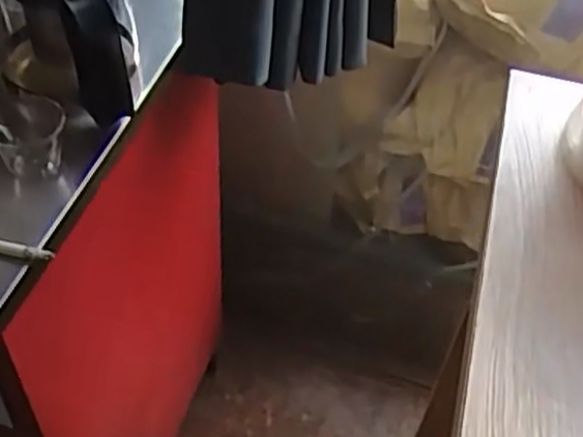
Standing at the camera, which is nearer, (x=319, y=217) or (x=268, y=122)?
(x=268, y=122)

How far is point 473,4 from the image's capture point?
102.6 cm

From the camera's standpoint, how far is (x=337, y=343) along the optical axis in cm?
128.6

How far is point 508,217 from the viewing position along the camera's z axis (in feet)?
1.65

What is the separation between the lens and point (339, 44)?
0.72 meters

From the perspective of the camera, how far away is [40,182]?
22.89 inches

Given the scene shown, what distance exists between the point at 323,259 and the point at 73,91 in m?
0.76

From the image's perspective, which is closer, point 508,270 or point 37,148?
point 508,270

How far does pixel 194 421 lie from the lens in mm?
1229

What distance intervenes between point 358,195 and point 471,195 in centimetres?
19.5

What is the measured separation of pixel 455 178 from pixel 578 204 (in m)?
0.71

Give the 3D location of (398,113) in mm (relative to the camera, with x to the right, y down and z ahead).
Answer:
(176, -173, 1300)

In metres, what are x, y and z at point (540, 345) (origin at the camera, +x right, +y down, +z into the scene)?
(0.141, 0.072, 0.447)

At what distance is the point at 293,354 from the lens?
1.29m

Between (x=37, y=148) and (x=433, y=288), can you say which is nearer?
(x=37, y=148)

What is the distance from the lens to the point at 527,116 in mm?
568

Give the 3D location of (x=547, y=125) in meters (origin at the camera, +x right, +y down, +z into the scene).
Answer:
(0.182, -0.066, 0.559)

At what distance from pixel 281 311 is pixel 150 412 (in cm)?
42.5

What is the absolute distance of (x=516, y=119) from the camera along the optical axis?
22.38 inches

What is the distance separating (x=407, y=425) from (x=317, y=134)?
49.8 cm

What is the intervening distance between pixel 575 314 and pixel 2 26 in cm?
48.7

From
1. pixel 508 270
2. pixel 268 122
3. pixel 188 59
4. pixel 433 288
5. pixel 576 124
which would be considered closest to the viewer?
pixel 508 270

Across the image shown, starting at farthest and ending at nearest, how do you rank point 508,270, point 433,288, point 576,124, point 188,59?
1. point 433,288
2. point 188,59
3. point 576,124
4. point 508,270
